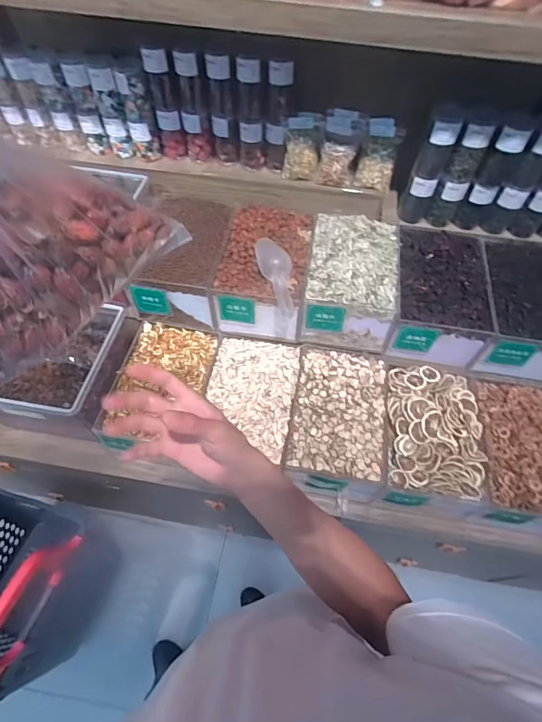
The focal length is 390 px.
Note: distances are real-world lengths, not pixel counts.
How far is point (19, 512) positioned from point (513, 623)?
1791 millimetres

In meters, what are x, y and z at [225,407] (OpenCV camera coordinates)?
(-0.095, 0.098, 0.821)

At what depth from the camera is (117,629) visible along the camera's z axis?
130.4cm

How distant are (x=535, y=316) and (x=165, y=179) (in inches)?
36.04

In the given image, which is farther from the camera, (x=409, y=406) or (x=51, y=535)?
(x=51, y=535)

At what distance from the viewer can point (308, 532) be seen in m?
0.444

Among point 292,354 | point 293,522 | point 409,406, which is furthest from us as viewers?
point 292,354

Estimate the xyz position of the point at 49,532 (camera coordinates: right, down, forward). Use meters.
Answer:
(-0.758, 0.587, 1.348)

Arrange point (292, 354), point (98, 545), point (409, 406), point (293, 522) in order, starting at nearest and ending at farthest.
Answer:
point (293, 522), point (409, 406), point (292, 354), point (98, 545)

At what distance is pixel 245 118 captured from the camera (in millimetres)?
905

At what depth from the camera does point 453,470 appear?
765 mm

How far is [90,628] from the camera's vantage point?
127.7 cm

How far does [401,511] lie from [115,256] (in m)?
0.806

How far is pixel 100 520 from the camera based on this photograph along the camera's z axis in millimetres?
1373

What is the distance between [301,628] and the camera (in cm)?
39.9

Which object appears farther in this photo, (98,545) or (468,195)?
(98,545)

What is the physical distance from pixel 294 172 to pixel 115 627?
4.918ft

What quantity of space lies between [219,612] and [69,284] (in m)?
1.428

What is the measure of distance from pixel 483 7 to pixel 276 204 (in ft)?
1.790

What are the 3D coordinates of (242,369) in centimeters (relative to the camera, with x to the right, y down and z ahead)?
(-6.1, 1.9, 85.9)

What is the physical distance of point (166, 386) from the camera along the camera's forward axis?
43.4cm

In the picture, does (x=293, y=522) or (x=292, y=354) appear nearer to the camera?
(x=293, y=522)

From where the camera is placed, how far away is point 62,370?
2.888 feet
